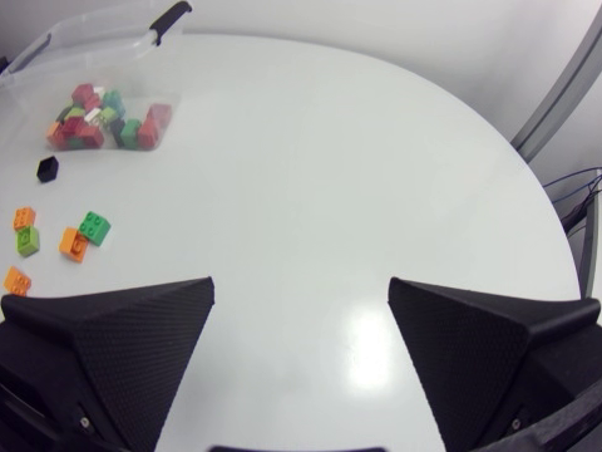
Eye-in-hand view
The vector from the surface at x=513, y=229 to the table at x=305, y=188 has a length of 36 cm.
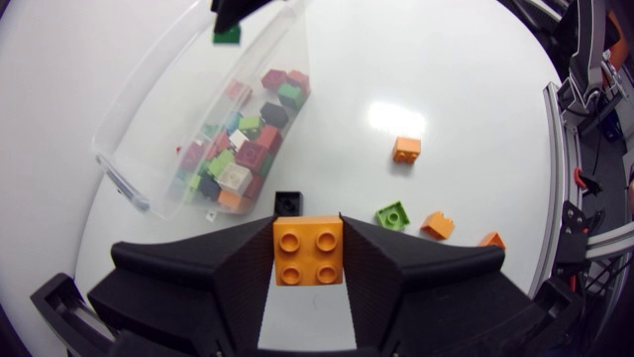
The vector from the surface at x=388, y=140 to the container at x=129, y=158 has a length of 35 cm.
